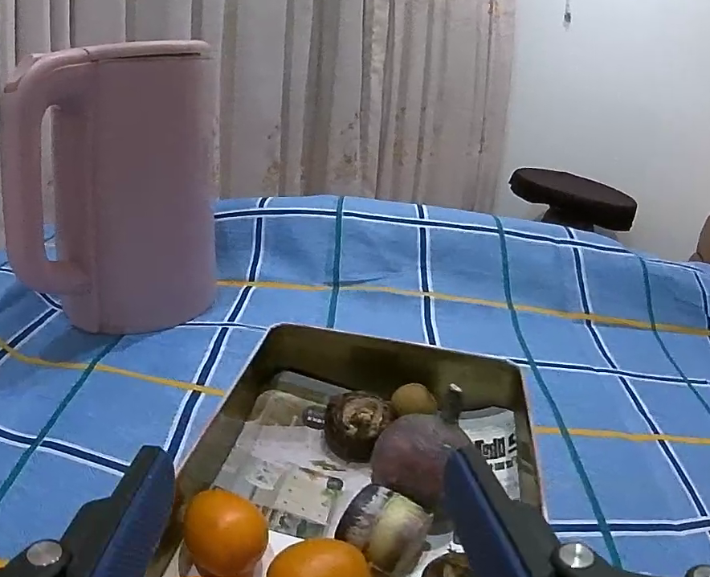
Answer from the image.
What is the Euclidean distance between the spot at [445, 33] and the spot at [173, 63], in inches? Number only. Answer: 75.4
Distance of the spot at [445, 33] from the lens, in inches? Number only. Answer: 74.1
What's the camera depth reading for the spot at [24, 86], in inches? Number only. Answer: 8.7
